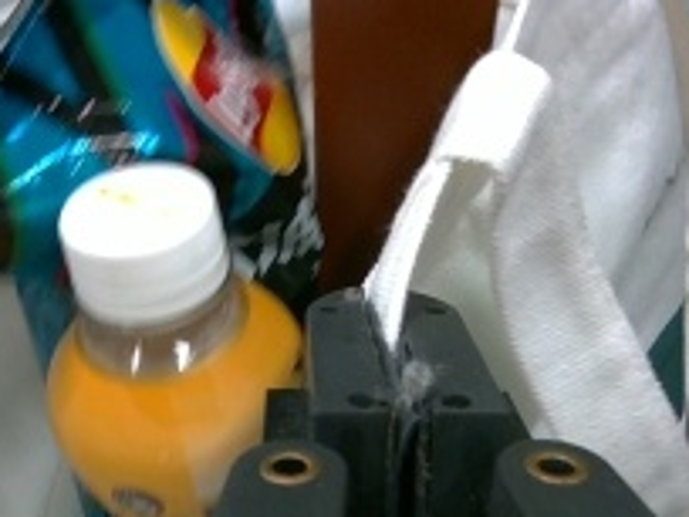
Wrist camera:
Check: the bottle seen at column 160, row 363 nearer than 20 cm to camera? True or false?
true
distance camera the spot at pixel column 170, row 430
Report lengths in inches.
5.7
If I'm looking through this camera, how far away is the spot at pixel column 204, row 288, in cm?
14.1
